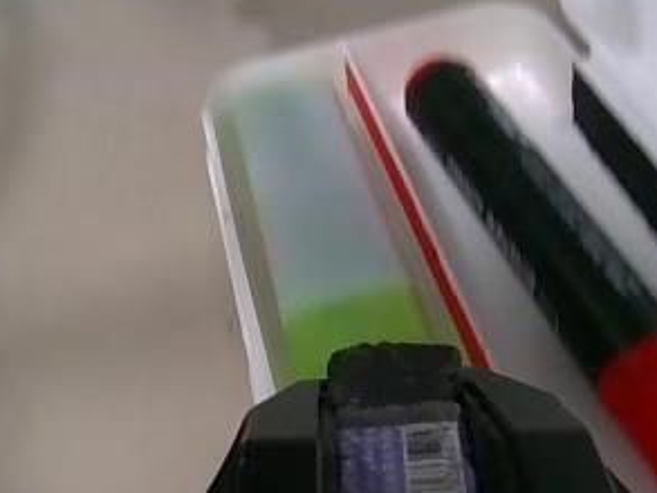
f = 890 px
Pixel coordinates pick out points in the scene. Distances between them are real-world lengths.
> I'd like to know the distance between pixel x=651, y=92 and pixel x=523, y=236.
The distance is about 5.4cm.
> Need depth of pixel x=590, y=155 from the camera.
I'd estimate 20.6cm.
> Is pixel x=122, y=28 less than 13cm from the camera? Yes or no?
no
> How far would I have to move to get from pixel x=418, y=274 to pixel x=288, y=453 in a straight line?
~11.7cm
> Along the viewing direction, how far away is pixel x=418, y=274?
About 18.7cm.
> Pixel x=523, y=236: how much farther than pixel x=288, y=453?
That's about 10.7cm.
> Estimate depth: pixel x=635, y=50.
That's 21.0cm.
